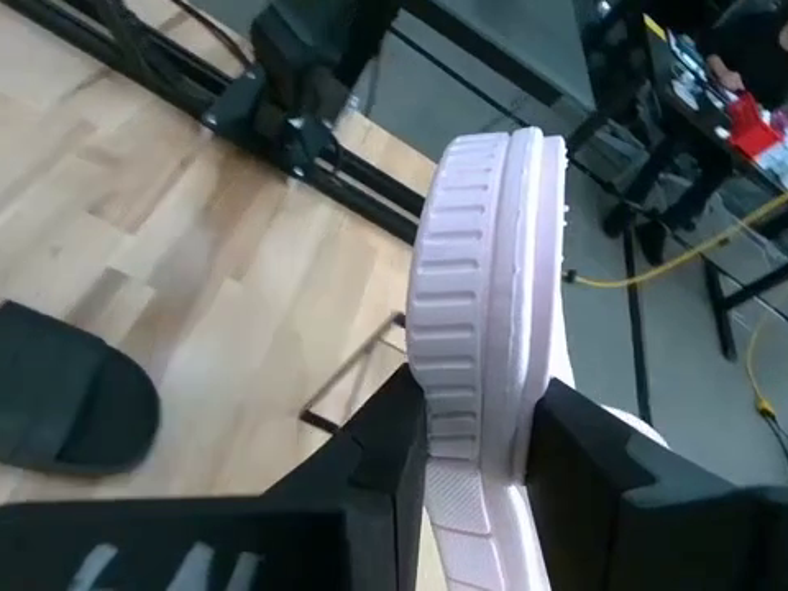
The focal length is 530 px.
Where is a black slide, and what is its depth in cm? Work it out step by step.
Location: (17, 391)
Opposite edges: (4, 461), (34, 312)
Apparent size = sqrt((34 - 4)^2 + (461 - 312)^2) = 152 px
True size: about 9.6 cm
Distance = focal length * true size / apparent size = 530 * 9.6 / 152 = 33.5 cm
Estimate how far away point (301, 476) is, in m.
0.06
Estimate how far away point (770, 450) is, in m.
2.75
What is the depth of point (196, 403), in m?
0.44
